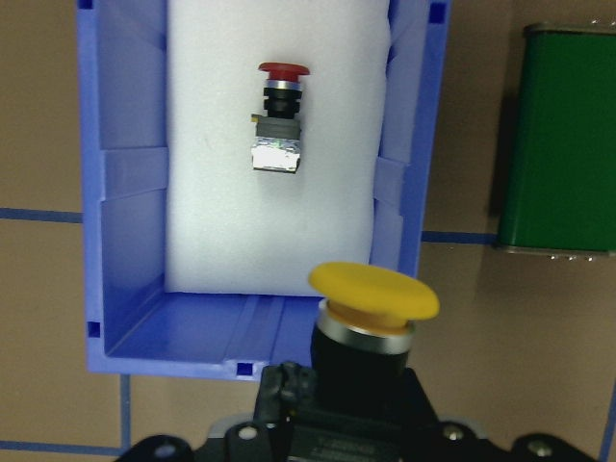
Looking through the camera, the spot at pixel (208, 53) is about 13.7 inches away.
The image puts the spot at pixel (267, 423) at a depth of 4.7 inches.
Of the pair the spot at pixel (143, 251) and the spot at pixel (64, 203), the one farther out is the spot at pixel (64, 203).
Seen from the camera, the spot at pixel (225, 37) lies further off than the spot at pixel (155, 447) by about 9.5 inches.
